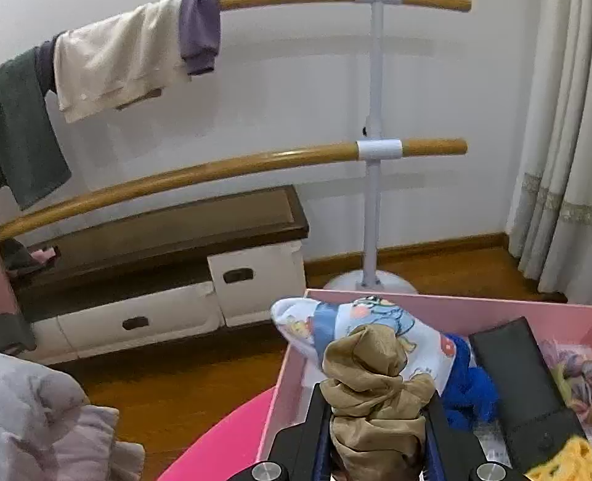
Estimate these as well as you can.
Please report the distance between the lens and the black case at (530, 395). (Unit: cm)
22.0 cm
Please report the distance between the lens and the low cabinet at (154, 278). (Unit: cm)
120.4 cm
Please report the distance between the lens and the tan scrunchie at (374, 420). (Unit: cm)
9.7 cm
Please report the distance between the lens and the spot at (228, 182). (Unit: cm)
142.5 cm
